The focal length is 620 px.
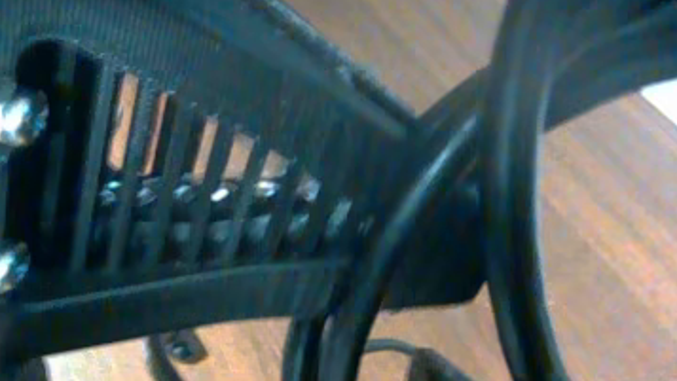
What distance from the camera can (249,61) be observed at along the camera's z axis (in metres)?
0.065

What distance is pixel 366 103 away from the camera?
76 mm

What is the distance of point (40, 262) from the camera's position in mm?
74

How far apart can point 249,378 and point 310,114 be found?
0.412 m

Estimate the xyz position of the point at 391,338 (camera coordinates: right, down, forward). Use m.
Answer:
(0.037, 0.109, 0.475)

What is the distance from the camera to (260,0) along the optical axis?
75 millimetres

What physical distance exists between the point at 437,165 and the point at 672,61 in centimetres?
2.6

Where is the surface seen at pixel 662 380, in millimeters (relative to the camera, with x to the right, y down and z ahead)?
(219, 130, 474)

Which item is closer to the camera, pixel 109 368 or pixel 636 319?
pixel 109 368

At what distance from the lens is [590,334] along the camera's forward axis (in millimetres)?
487

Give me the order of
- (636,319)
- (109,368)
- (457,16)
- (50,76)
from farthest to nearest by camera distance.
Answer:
(457,16) → (636,319) → (109,368) → (50,76)

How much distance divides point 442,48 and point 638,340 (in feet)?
1.017

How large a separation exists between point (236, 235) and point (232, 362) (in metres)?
0.402

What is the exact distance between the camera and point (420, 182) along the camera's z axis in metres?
0.077

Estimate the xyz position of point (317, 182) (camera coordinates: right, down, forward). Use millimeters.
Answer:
(-3, -1, 76)

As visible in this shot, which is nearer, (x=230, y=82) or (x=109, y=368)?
(x=230, y=82)

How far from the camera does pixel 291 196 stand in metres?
0.078

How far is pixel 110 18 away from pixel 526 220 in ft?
0.165

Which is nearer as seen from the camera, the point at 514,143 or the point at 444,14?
the point at 514,143

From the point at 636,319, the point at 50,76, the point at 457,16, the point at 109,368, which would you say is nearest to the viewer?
the point at 50,76

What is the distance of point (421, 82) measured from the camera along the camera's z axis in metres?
0.611

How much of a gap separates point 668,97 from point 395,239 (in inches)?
23.25

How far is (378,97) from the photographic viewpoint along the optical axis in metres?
0.079
